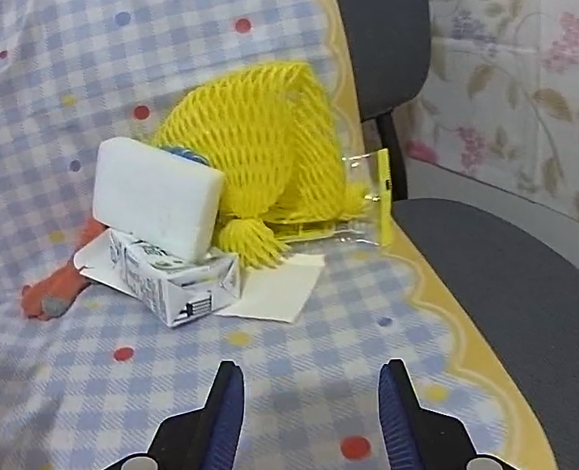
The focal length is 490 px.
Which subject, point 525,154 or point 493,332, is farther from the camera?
point 525,154

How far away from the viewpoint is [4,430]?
0.25 m

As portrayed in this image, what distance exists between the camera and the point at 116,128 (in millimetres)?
446

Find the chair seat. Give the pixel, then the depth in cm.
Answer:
(556,288), 30.8 cm

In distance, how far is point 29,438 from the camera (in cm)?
24.8

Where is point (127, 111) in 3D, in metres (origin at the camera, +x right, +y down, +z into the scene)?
(-0.156, -0.120, 0.441)

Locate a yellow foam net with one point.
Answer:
(255, 137)

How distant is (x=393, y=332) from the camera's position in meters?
0.31

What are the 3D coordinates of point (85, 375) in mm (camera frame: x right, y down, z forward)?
(-139, 94, 299)

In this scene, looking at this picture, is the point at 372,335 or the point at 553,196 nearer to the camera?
the point at 372,335

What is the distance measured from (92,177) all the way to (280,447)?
1.121ft

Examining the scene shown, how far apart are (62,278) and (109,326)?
0.309 feet

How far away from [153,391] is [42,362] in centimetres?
10.1

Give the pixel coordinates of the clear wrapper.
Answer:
[374,193]

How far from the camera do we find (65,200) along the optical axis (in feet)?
1.52

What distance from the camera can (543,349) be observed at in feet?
0.86

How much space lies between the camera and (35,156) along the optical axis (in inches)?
17.08

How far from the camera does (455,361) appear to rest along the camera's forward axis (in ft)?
0.89

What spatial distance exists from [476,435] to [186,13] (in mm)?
427

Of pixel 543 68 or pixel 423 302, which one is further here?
pixel 543 68
